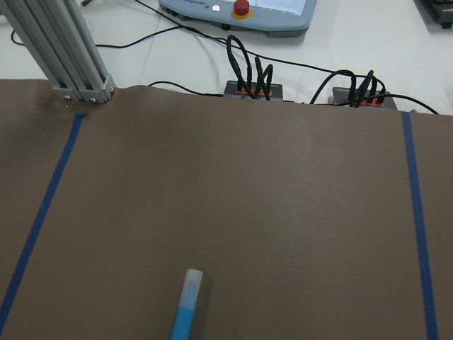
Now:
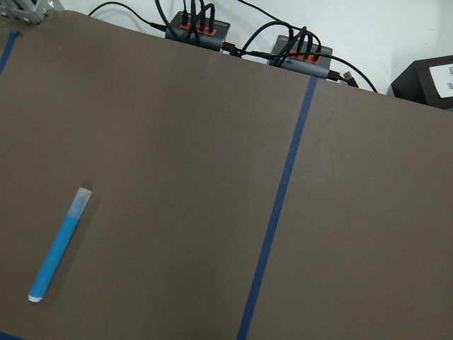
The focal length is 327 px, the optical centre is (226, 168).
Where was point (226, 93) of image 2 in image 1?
[321, 140]
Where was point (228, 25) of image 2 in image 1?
[280, 85]
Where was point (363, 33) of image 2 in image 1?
[409, 75]
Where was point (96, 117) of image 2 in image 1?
[187, 186]
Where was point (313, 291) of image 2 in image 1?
out of view
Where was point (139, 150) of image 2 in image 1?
[245, 215]
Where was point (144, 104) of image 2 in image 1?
[236, 165]
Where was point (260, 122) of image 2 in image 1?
[368, 164]
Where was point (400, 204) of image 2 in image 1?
out of view
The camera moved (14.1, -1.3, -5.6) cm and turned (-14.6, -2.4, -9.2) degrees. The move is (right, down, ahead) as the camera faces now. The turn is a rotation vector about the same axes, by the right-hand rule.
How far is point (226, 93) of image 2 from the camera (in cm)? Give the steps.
Match in image 1: (321, 140)
Lens distortion: small
Without the rotation = (321, 140) rotated by (14.6, 2.4, 9.2) degrees = (352, 70)
Parallax in x = 352 - 226 = 126 px
Pixels from centre = 352 - 226 = 126 px
Depth = (focal length · move right - pixels from centre · move ahead) / parallax = (327 · 14.1 - 126 · (-5.6)) / 126 = (4610.7 - (-705.6)) / 126 = 5316.3 / 126 = 42.2 cm
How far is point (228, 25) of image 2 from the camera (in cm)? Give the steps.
Match in image 1: (280, 85)
Lens distortion: small
Without the rotation = (280, 85) rotated by (14.6, 2.4, 9.2) degrees = (322, 0)
Parallax in x = 322 - 228 = 94 px
Pixels from centre = 322 - 226 = 96 px
Depth = (focal length · move right - pixels from centre · move ahead) / parallax = (327 · 14.1 - 96 · (-5.6)) / 94 = (4610.7 - (-537.6)) / 94 = 5148.3 / 94 = 54.8 cm
